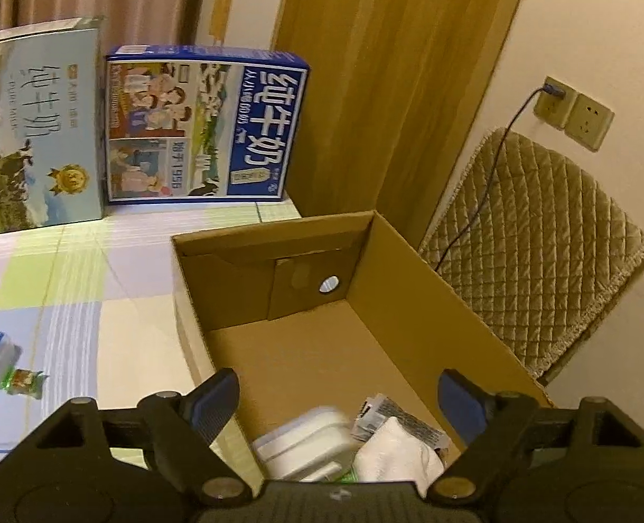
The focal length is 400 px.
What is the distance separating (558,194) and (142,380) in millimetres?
697

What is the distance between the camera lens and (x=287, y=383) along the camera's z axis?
37.5 centimetres

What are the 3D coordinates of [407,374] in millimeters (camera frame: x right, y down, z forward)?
(90, 120, 403)

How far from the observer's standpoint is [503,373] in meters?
0.289

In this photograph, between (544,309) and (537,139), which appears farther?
(537,139)

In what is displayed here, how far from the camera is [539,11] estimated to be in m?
0.608

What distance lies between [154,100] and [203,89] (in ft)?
0.218

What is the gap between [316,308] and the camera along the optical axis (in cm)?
46.1

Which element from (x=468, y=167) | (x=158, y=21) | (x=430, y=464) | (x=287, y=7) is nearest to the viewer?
(x=430, y=464)

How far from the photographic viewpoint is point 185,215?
1.801ft

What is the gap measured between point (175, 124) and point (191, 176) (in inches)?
3.37

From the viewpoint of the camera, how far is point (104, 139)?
1.507 ft

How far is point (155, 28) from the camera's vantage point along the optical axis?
42.40 inches

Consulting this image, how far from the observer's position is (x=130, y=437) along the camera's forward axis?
0.083 metres

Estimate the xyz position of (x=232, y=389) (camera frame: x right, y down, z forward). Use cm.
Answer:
(-3.2, 4.4, 13.1)

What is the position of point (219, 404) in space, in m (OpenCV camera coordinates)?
(-0.034, 0.047, 0.121)

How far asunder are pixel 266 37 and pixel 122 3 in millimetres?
843

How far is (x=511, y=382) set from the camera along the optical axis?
0.283 meters

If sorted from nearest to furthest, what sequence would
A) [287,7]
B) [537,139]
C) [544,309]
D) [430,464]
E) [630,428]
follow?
[630,428]
[430,464]
[287,7]
[544,309]
[537,139]

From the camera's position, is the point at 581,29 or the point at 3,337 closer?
the point at 3,337

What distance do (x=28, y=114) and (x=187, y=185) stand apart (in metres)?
0.262

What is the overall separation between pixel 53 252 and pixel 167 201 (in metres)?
0.191

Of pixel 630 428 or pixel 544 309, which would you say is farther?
pixel 544 309
